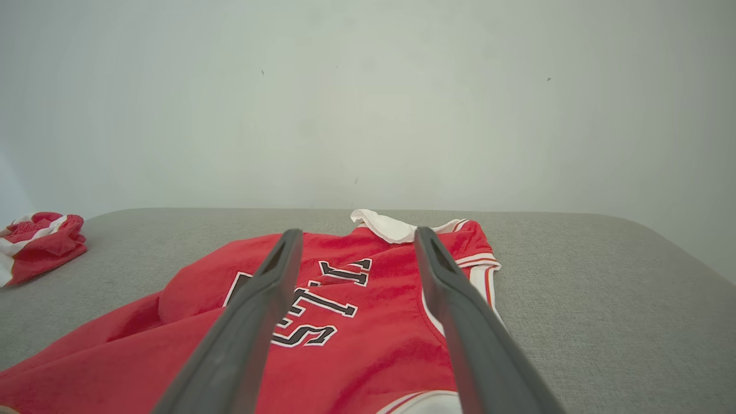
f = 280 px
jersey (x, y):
(368, 345)
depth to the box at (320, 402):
not in this picture
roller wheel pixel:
can't see any roller wheel
